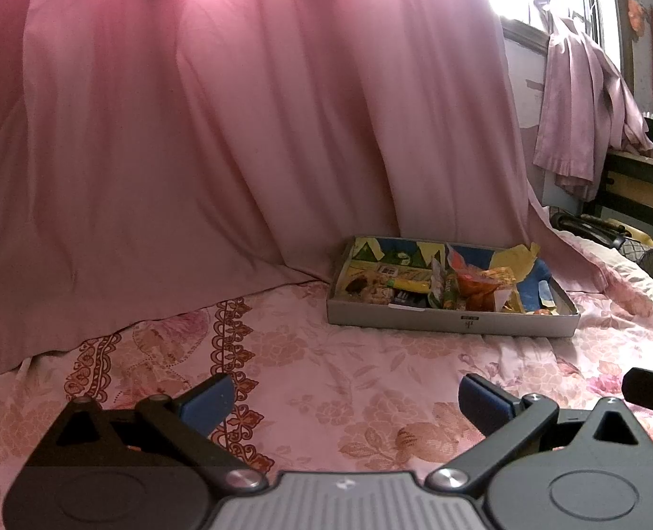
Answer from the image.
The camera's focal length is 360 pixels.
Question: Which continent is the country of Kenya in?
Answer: Kenya is in Africa.

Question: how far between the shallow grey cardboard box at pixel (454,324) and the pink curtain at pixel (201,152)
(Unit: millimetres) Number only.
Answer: 456

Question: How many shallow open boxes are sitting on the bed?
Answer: There is one shallow open box on the bed.

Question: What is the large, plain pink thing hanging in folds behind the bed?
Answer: It is a fabric curtain.

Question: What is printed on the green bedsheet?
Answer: The sheet is pink, with flowers.

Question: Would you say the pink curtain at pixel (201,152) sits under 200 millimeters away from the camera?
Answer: No.

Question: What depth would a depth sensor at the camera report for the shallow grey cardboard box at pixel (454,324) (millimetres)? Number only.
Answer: 424

